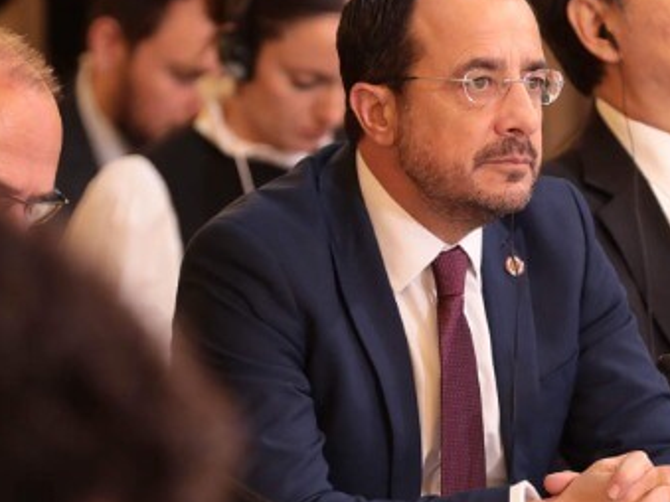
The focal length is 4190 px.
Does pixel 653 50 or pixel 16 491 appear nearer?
pixel 16 491

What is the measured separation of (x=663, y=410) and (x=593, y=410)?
85 millimetres

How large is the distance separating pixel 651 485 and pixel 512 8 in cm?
96

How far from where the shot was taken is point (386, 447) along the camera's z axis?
4.79 metres

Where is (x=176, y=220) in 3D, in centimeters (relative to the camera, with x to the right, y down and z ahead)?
(-26, -5, 689)

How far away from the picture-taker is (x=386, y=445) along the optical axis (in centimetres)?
479

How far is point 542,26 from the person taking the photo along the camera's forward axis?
6.30 metres

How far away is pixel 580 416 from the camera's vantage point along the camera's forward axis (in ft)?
16.9

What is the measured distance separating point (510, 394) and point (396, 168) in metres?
0.33

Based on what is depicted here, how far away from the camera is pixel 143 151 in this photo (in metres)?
7.18

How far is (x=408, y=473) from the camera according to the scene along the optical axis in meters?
4.81

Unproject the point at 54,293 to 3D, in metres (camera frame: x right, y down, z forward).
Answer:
(-0.11, 0.02, 1.71)

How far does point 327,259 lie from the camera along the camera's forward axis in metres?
4.85

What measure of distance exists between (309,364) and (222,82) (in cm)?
302

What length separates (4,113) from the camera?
4839 mm

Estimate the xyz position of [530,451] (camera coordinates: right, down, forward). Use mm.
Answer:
(234, 240, 5006)

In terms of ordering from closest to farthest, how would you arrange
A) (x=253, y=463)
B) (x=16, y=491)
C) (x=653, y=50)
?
(x=16, y=491) → (x=253, y=463) → (x=653, y=50)

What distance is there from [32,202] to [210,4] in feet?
9.21

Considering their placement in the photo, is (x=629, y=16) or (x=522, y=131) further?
(x=629, y=16)

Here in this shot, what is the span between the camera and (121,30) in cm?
811

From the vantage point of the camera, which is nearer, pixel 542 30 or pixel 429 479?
pixel 429 479

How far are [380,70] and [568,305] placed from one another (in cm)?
37

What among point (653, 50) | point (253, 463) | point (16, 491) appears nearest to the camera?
point (16, 491)
